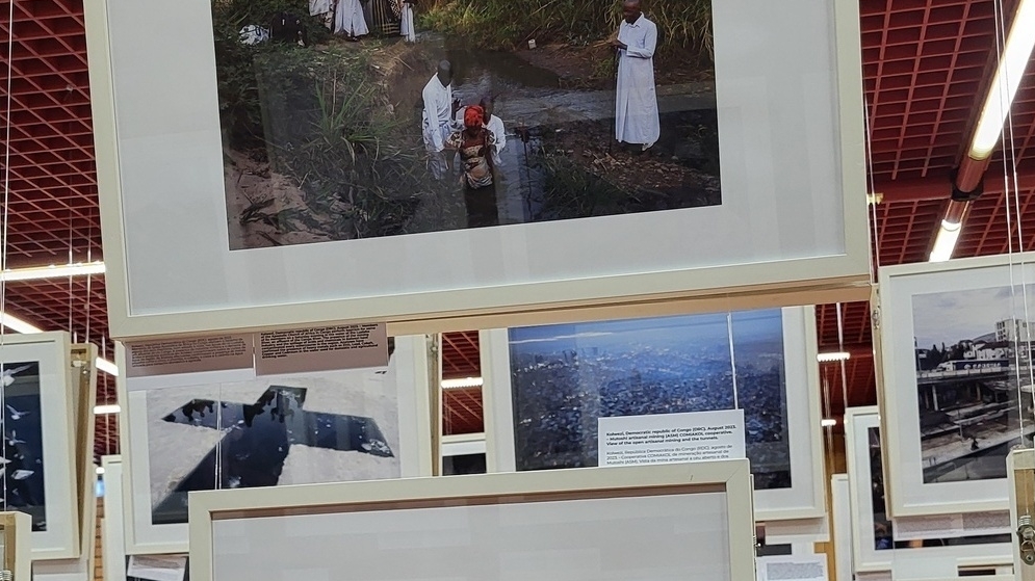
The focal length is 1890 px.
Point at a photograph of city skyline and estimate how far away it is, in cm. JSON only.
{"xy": [652, 385], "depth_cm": 318.4}
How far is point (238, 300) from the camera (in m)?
2.001
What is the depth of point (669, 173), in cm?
191.5
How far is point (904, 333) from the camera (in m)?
3.722
